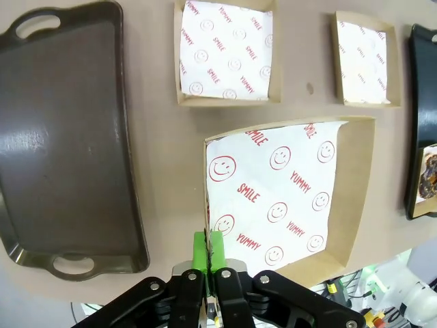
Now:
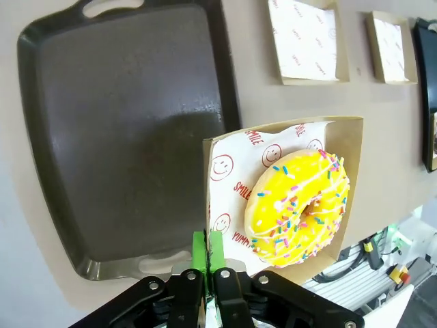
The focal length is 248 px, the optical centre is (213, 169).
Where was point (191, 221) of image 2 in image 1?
[93, 232]
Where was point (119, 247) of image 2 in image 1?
[38, 241]
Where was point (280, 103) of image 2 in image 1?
[189, 124]
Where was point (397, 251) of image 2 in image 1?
[371, 295]
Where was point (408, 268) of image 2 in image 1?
[388, 312]
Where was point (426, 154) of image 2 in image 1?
[408, 198]
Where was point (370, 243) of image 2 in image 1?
[333, 285]
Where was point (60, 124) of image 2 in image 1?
out of view
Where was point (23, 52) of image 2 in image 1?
out of view
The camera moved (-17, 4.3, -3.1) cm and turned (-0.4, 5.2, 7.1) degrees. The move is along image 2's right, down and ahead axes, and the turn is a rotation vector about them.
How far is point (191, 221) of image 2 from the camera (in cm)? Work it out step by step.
In image 1: (93, 232)
Lens distortion: too large to triangulate
Depth ≈ 36.2 cm
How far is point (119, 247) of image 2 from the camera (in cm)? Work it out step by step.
In image 1: (38, 241)
Lens distortion: too large to triangulate
Depth ≈ 34.6 cm
